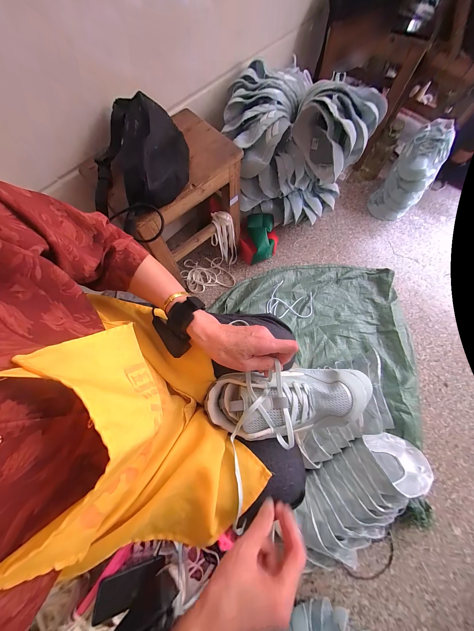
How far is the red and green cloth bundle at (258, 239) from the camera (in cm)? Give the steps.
Opposite edges: (257, 213), (256, 263)
Physical span ≈ 21.5 cm
Apparent span = √((257 − 256)² + (263 − 213)²) = 50 px
Focal length ≈ 210 px
Distance from the camera = focal length × physical span ÷ apparent span = 210 × 21.5 ÷ 50 = 90.3 cm
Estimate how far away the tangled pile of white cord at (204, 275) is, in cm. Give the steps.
Opposite edges: (181, 275), (233, 275)
Physical span ≈ 22.4 cm
Apparent span = 233 − 181 = 52 px
Distance from the camera = focal length × physical span ÷ apparent span = 210 × 22.4 ÷ 52 = 90.5 cm
